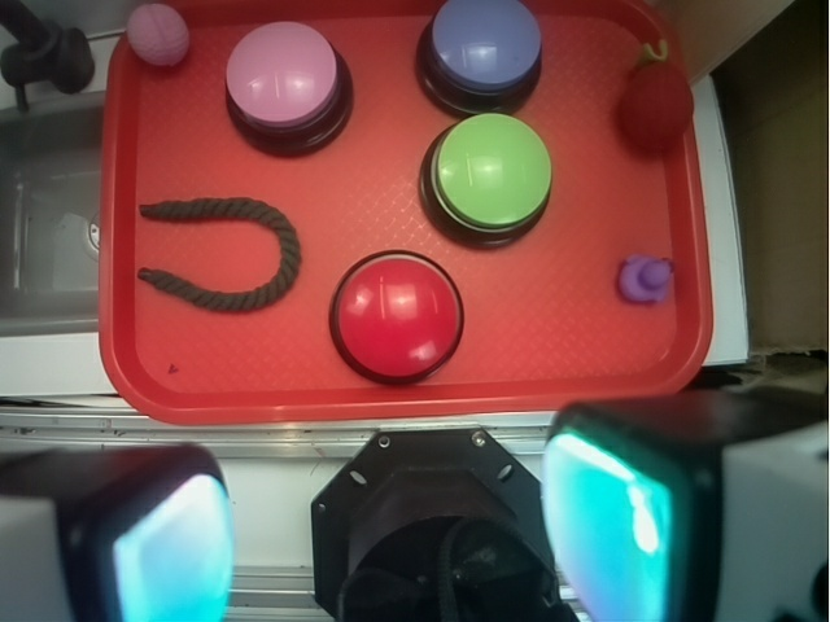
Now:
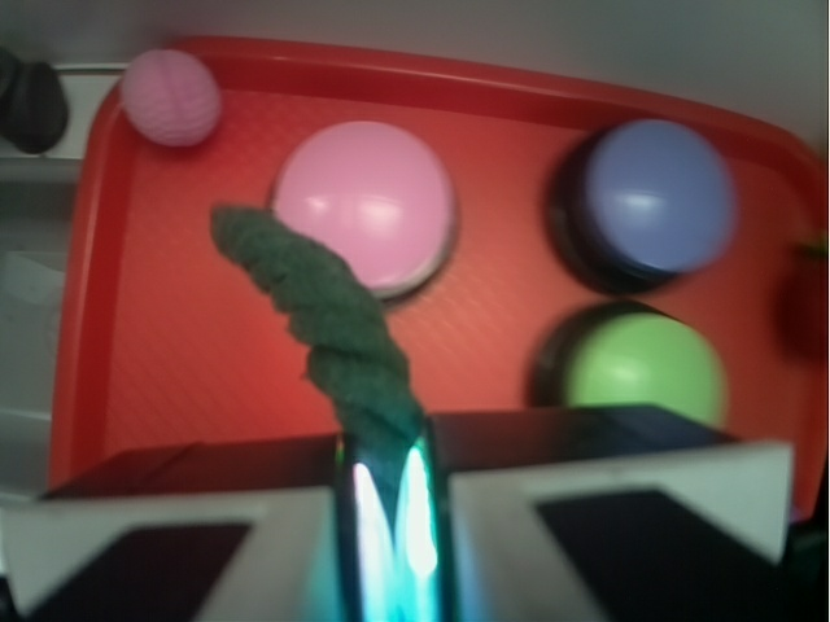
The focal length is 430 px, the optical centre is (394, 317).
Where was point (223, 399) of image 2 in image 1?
[210, 223]
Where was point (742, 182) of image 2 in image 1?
[576, 31]
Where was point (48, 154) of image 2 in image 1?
[83, 91]
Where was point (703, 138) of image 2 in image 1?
[536, 4]
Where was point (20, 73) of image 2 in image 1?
[62, 35]
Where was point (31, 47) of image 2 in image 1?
[65, 25]
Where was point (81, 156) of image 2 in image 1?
[104, 87]
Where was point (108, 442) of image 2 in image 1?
[136, 262]
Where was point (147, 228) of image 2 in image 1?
[151, 122]
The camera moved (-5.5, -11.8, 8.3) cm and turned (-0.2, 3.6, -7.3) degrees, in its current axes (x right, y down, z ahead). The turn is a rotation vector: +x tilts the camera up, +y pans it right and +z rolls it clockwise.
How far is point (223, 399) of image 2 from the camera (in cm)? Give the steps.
Same point in image 1: (210, 223)
Lens distortion: small
Without the rotation = (210, 223) rotated by (0.2, -3.6, 7.3) degrees = (191, 194)
Shift in y = 194 - 399 = -205 px
Pixels from centre = 194 - 317 = -123 px
Depth = (focal length * move down - pixels from centre * move ahead) / shift = (430 * (-11.8) - (-123) * 8.3) / (-205) = (-5074 - (-1020.9)) / (-205) = -4053.1 / (-205) = 19.8 cm
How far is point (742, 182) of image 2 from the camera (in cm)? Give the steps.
Same point in image 1: (576, 31)
Lens distortion: too large to triangulate
Estimated depth: about 22.3 cm
